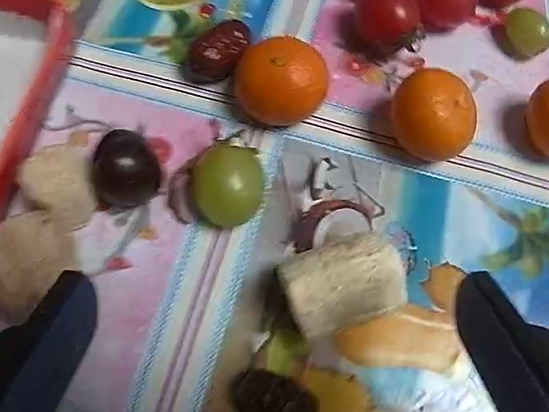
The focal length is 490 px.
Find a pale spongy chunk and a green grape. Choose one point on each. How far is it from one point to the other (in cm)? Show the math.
Pale spongy chunk: pixel (342, 291), depth: about 13.8 cm
Green grape: pixel (231, 187), depth: about 15.8 cm
Difference in the image plane: about 4.4 cm
Depth difference = 15.8 - 13.8 = 2.0 cm
Straight-line distance = sqrt(difference in the image plane^2 + depth difference^2) = sqrt(4.4^2 + 2.0^2) = 4.8 cm
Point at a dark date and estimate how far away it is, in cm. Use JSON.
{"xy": [274, 402], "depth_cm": 13.0}
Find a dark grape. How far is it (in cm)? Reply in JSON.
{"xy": [124, 168], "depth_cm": 15.7}
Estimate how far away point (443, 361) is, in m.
0.150
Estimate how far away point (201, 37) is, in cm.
19.2
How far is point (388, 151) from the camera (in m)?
0.190
